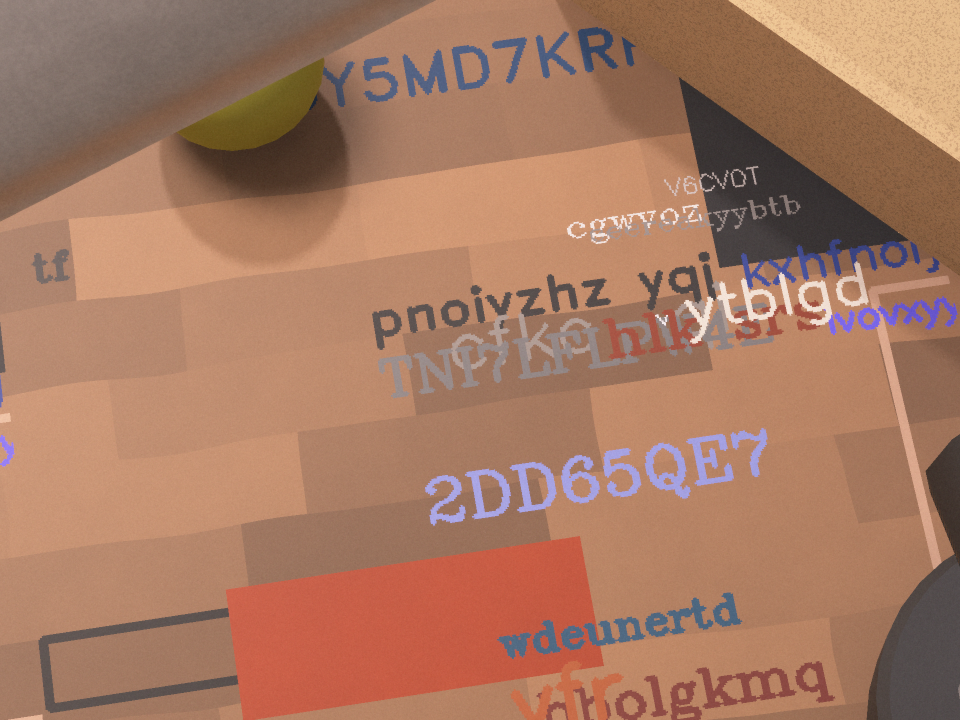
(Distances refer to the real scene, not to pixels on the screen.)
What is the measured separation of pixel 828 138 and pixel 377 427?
0.644 feet

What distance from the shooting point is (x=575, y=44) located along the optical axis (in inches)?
45.28

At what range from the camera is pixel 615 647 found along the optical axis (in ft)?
3.455

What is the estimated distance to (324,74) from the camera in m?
1.145

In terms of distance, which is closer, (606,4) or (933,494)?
(933,494)

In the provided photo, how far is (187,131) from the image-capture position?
1.099 meters

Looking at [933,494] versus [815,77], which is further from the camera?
[815,77]

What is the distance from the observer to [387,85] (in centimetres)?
114.3

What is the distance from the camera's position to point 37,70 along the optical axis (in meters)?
0.384

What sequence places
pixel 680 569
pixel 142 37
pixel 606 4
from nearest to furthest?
pixel 142 37 < pixel 680 569 < pixel 606 4

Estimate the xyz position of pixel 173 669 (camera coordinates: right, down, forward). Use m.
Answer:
(-0.107, 0.108, 1.049)

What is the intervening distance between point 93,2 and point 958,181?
28.13 inches

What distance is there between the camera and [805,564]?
1066mm

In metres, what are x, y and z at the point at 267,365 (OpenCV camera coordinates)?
(-0.078, 0.002, 1.096)

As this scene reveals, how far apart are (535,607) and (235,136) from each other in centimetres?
20.4

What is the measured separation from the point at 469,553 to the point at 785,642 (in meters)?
0.116

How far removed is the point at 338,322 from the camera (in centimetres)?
110.3

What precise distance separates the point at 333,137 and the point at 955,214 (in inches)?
9.27

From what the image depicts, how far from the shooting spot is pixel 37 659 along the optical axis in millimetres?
1051

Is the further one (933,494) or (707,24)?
(707,24)

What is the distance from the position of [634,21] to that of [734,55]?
0.169ft

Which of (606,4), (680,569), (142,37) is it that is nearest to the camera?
(142,37)

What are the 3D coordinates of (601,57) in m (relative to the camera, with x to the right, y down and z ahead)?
(0.047, -0.116, 1.148)
